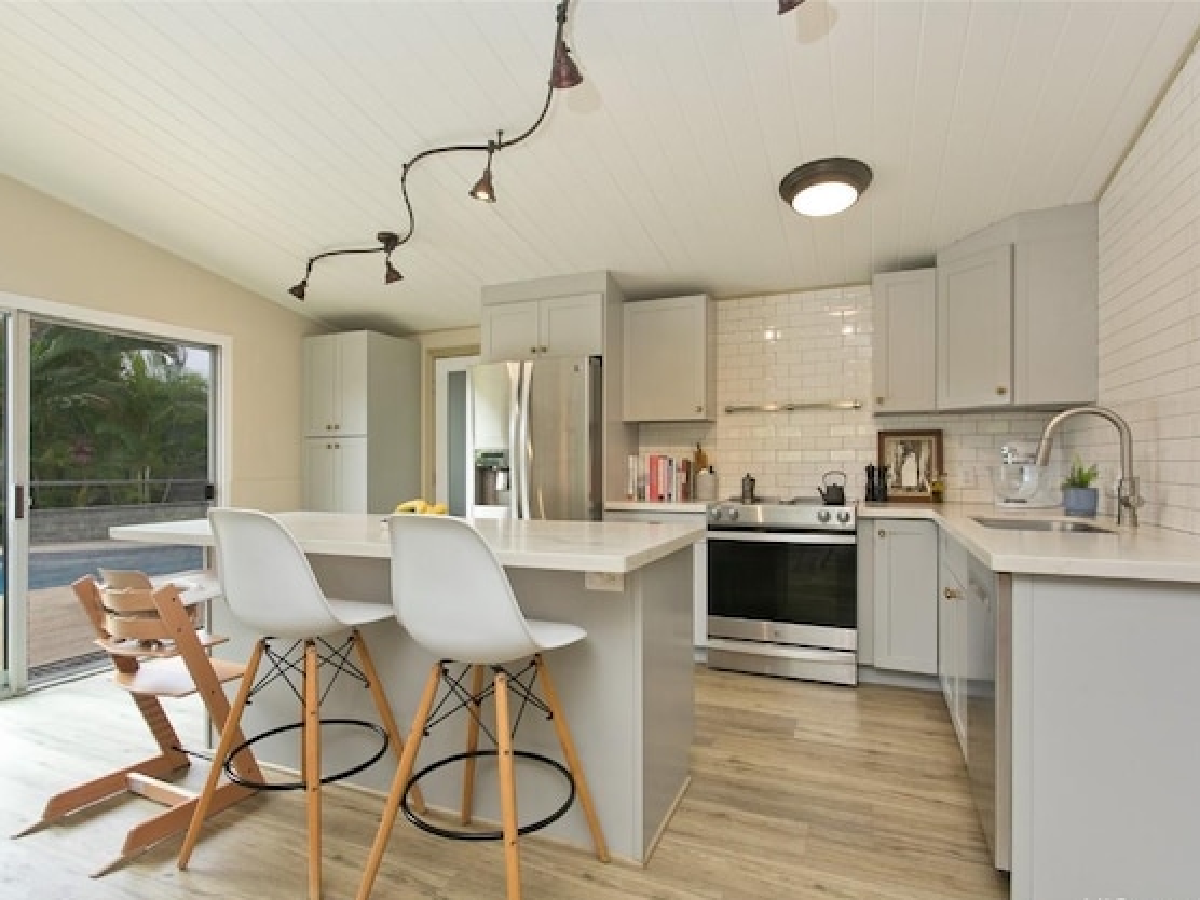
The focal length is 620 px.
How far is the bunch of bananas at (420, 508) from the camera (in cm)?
206.6
